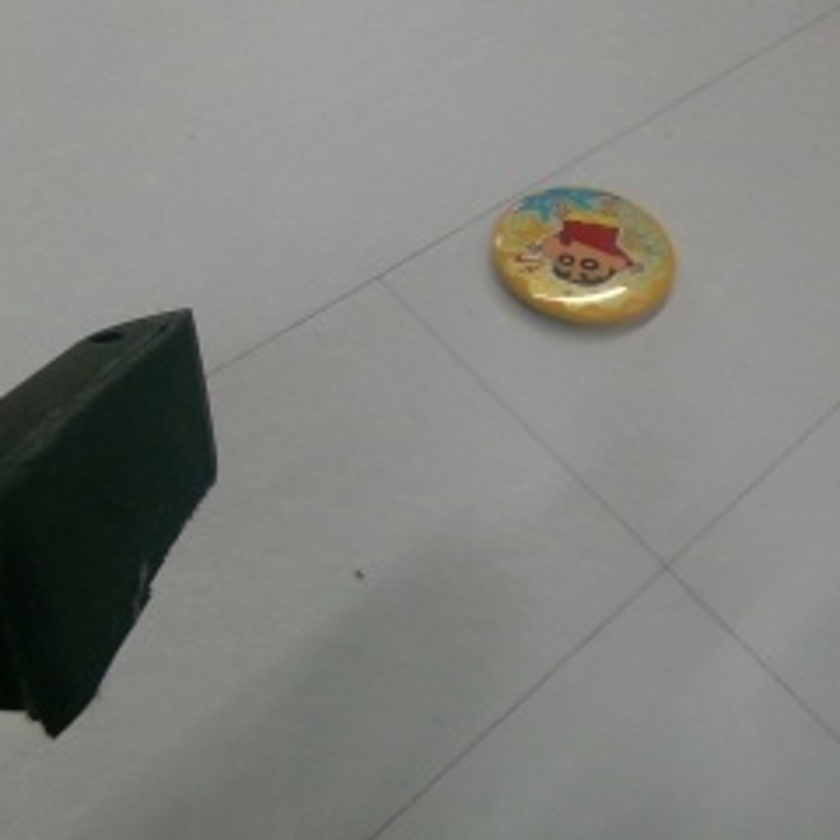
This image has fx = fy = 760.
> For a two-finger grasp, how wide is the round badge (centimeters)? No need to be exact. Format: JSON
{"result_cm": 4}
